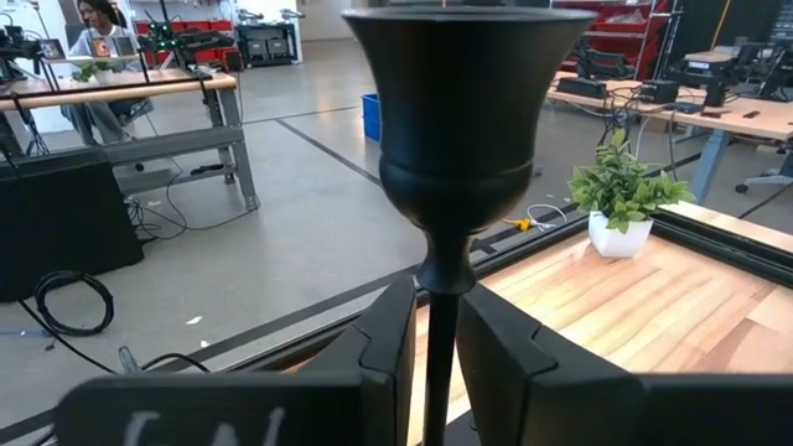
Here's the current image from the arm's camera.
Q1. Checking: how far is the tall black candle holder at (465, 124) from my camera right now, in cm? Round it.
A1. About 6 centimeters.

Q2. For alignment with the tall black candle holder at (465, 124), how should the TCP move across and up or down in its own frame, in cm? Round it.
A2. Right 0 centimeters and up 5 centimeters.

